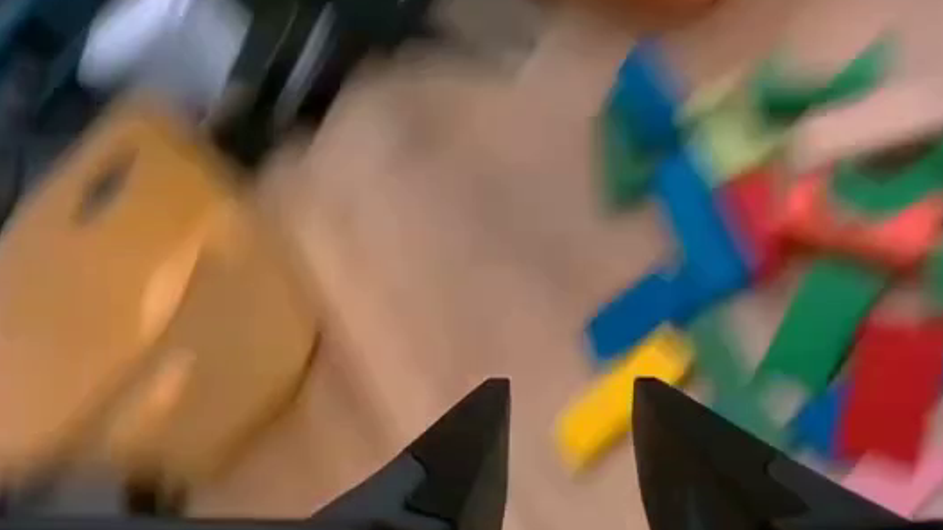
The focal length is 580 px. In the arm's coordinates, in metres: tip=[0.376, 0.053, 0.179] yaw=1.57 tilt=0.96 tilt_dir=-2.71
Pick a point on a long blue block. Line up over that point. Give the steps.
Long blue block: pixel (816, 421)
Where the gripper would land: (758, 510)
Error right in the picture ≈ 0.032 m
Error up in the picture ≈ 0.033 m
Picture right, in the arm's axes = (cos(yaw), sin(yaw)) = (cos(1.57), sin(1.57)) = (0.001, 1.000)
Picture up, in the arm's axes = (-sin(yaw), cos(yaw)) = (-1.000, 0.001)
Move = error right × picture right + error up × picture up = 0.032 × (0.001, 1.000) + 0.033 × (-1.000, 0.001) = (-0.033, 0.032) m
Target = tip + move = (0.376, 0.053) + (-0.033, 0.032) = (0.343, 0.085) m
Distance to move = √((-0.033)² + 0.032²) = 0.046 m
Already lined up (within 0.02 m)? 0.046 ≥ 0.02, so no
